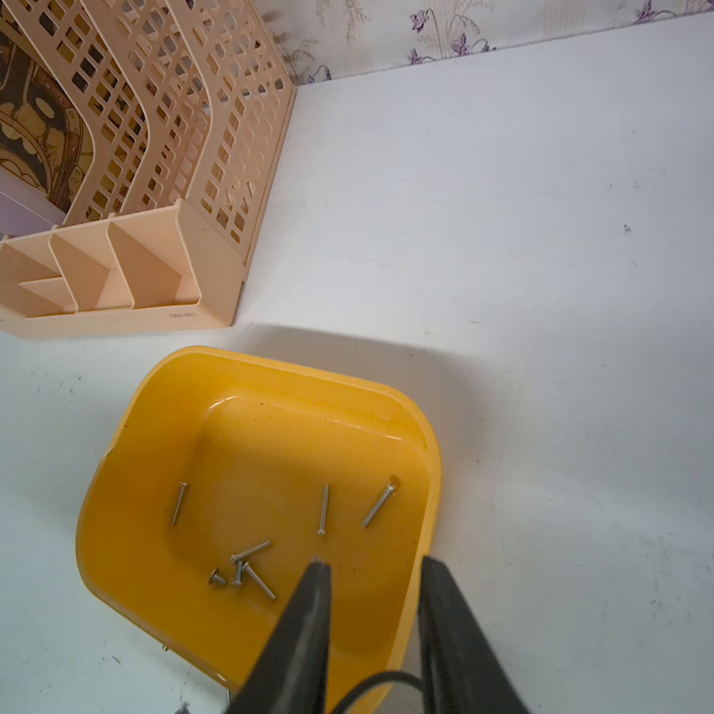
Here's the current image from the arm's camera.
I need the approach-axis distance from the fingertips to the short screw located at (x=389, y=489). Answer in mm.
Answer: 144 millimetres
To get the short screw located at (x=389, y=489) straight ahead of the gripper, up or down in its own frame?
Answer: down
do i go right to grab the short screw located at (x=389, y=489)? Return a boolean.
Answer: true
